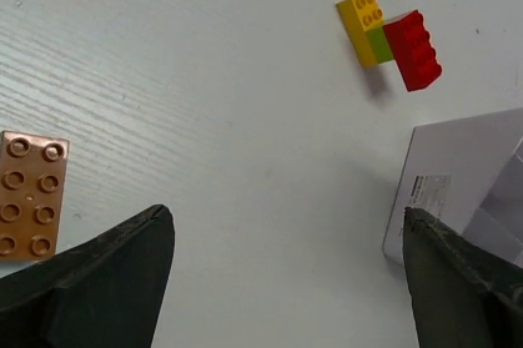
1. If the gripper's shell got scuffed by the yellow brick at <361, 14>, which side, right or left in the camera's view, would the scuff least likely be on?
left
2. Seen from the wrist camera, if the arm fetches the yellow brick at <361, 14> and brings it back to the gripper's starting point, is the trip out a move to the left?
no
